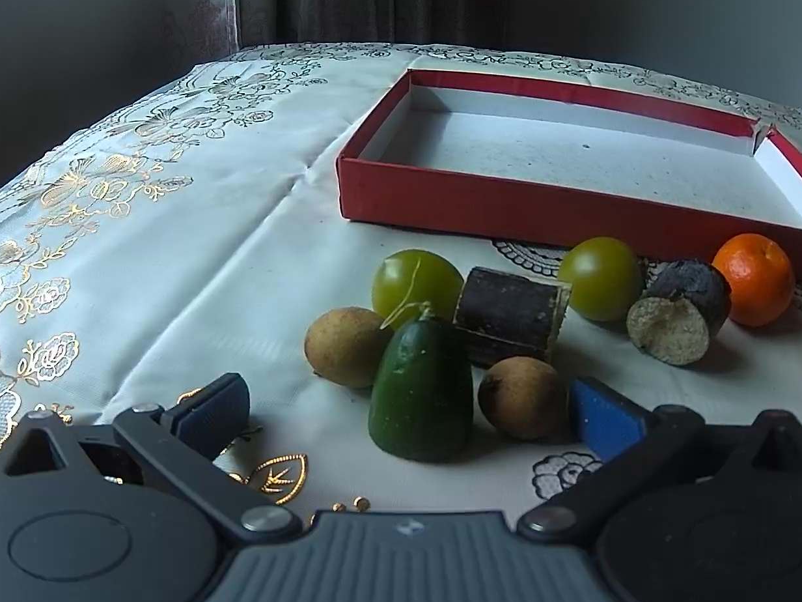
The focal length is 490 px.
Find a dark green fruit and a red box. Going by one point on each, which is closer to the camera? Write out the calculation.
Dark green fruit: at (421, 409), depth ≈ 12.3 cm
Red box: at (547, 162), depth ≈ 29.5 cm
Compare the depths: 12.3 < 29.5
Closer: dark green fruit
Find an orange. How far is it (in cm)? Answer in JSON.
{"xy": [757, 268], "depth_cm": 16.7}
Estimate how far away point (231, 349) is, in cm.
16.8
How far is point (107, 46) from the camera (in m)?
0.625
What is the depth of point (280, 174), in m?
0.286
